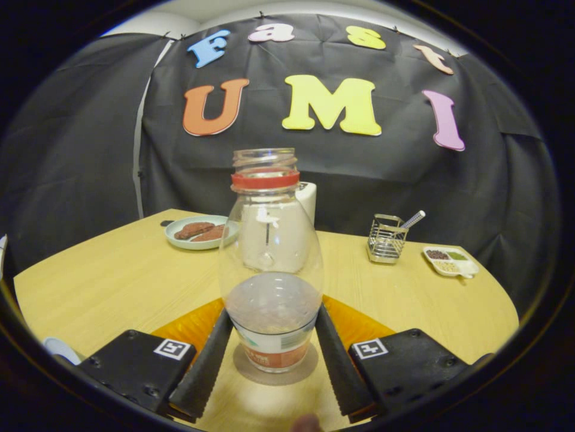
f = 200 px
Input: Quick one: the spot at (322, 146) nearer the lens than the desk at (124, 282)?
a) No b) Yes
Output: a) No
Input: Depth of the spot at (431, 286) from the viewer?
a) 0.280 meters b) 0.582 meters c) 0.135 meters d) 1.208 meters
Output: a) 0.280 meters
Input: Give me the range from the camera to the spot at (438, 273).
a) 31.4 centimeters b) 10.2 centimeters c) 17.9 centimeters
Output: a) 31.4 centimeters
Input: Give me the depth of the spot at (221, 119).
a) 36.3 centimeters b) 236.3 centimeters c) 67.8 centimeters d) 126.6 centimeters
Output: c) 67.8 centimeters
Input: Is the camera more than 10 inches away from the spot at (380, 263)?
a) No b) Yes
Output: b) Yes
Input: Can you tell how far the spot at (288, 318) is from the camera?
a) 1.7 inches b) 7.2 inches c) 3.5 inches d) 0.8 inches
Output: c) 3.5 inches
